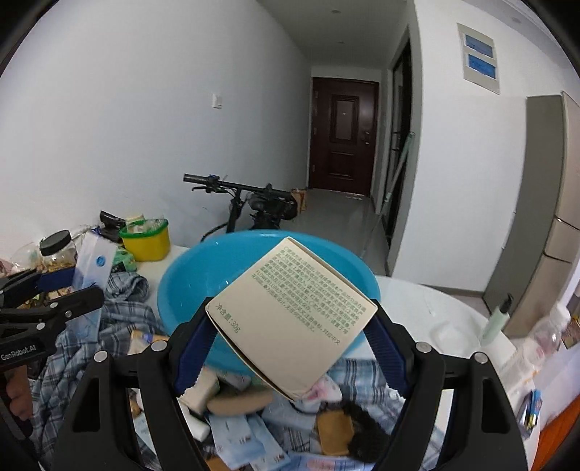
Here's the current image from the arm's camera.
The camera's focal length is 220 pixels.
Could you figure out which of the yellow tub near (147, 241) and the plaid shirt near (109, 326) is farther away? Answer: yellow tub
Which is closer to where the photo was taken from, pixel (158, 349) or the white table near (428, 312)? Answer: pixel (158, 349)
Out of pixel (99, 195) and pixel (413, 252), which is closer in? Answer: pixel (99, 195)
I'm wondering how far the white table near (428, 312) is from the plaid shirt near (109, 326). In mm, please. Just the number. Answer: 629
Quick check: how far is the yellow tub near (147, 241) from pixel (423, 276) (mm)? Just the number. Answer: 1764
